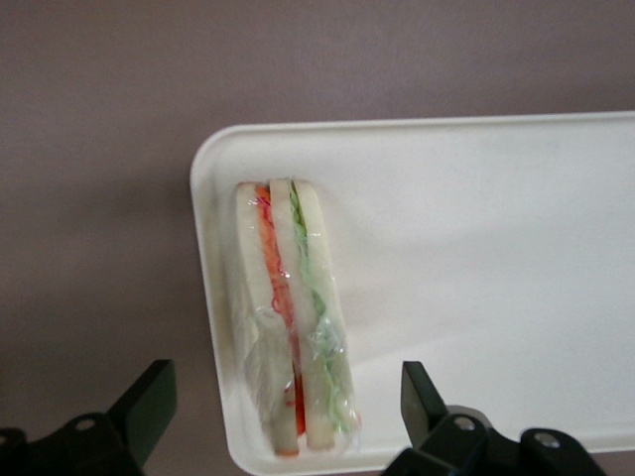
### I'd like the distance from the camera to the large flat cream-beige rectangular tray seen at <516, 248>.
10.3in

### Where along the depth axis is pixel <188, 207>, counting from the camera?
9.5in

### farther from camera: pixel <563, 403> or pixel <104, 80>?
pixel <563, 403>

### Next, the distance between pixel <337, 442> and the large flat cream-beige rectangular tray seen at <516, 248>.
6.9in

